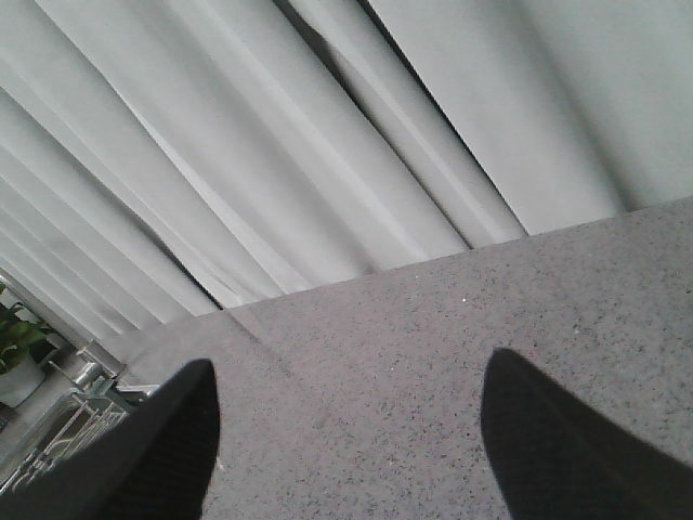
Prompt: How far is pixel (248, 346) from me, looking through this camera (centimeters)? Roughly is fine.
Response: 85 centimeters

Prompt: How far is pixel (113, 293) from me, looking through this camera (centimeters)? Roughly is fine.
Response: 135 centimeters

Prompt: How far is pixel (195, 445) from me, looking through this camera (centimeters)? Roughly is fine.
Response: 10 centimeters

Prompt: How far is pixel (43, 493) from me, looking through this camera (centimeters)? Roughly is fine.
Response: 7 centimeters

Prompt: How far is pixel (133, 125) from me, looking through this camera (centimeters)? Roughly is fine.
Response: 80 centimeters

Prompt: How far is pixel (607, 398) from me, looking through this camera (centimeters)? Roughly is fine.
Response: 36 centimeters

